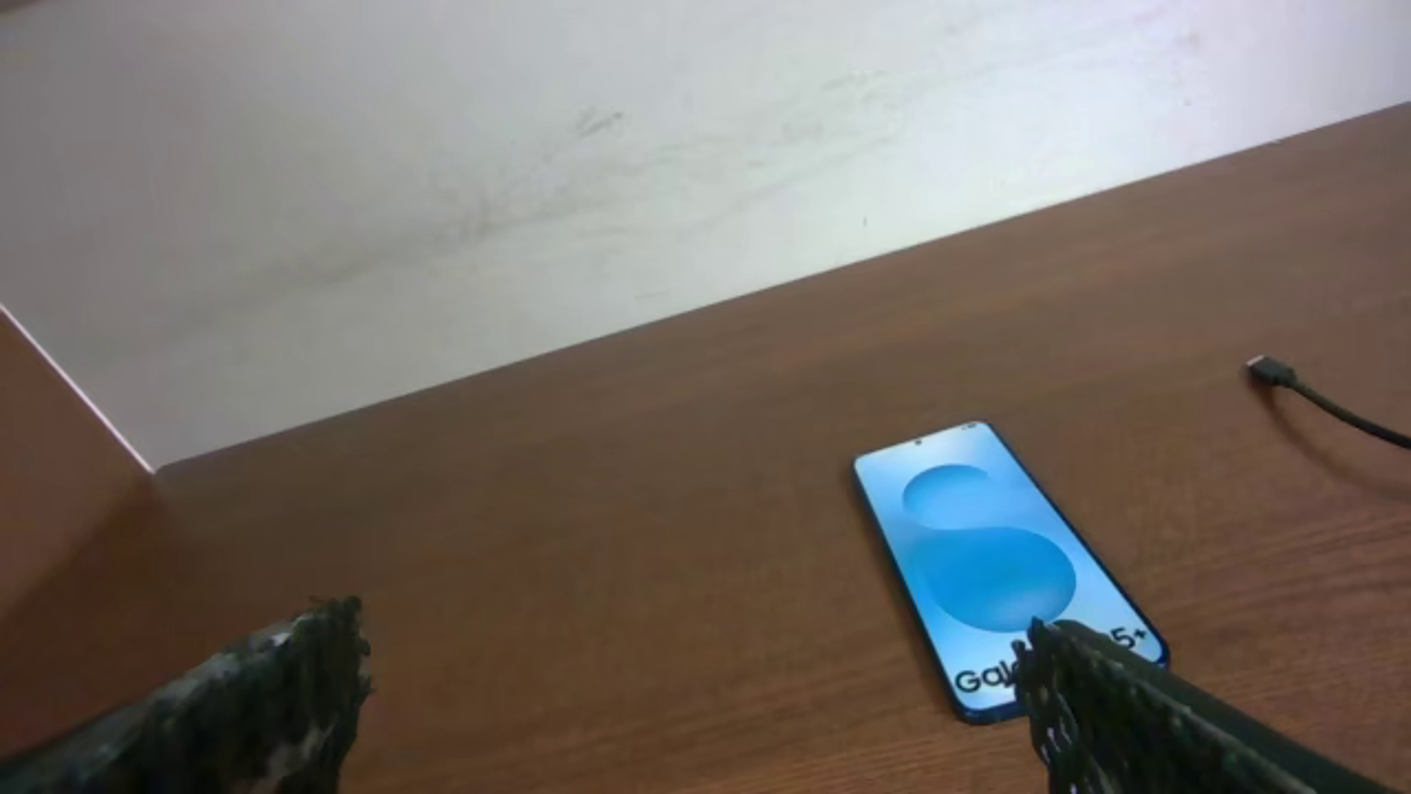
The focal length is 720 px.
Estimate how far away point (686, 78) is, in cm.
53.8
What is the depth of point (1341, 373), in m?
0.340
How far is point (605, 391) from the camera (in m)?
0.548
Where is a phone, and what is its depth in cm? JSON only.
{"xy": [1002, 570], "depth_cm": 29.2}
